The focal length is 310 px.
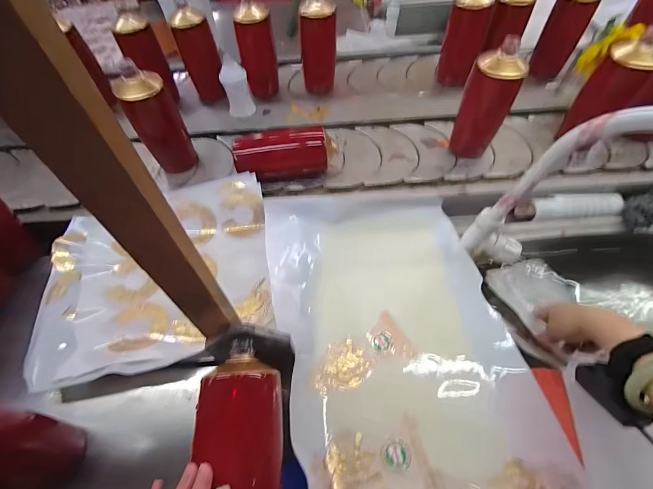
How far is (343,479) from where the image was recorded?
350 millimetres

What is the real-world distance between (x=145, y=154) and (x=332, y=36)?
47.7 cm

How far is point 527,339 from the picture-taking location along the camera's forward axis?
1.677ft

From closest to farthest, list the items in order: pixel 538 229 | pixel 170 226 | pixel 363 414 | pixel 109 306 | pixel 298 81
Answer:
pixel 170 226 < pixel 363 414 < pixel 109 306 < pixel 538 229 < pixel 298 81

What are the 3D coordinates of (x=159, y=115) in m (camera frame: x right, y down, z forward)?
(-0.293, -0.226, 0.551)

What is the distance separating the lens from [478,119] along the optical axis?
56.8cm

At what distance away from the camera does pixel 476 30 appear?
70.6 cm

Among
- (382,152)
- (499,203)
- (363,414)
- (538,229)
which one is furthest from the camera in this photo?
(382,152)

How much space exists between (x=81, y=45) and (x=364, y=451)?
3.161 feet

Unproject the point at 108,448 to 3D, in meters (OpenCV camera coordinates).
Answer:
(-0.263, 0.246, 0.379)

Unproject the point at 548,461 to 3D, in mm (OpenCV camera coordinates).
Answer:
(249, 243, 352)

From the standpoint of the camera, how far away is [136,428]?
397mm

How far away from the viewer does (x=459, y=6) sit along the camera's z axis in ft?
2.203

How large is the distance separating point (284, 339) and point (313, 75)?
64.6 centimetres

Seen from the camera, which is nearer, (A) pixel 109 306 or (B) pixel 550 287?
(A) pixel 109 306

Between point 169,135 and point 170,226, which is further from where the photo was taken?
point 169,135

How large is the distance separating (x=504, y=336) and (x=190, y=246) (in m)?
0.424

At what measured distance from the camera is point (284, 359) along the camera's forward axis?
0.368 m

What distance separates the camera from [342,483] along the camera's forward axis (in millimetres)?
348

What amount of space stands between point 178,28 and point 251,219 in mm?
458

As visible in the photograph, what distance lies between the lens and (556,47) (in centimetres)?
73.6

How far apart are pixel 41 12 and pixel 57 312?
466 millimetres

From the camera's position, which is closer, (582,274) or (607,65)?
(607,65)
